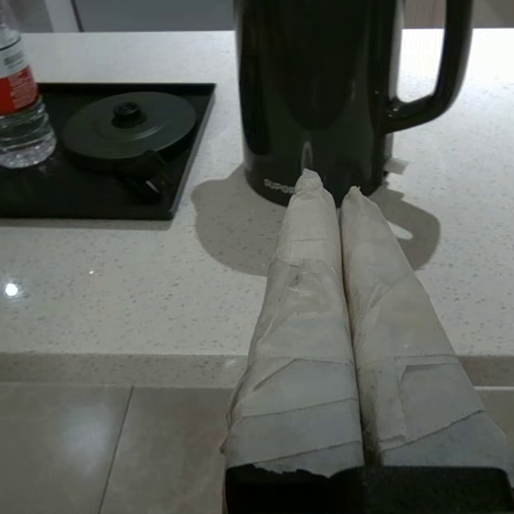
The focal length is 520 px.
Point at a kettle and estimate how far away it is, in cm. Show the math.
Position in the image: (314, 73)
Edges: (238, 77), (464, 77)
Apparent size = 464 - 238 = 226 px
Actual size ≈ 17.4 cm
Distance = focal length × actual size / apparent size = 520 × 17.4 / 226 = 40.0 cm
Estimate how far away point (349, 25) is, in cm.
36.4
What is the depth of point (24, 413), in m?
1.24
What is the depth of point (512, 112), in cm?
58.6
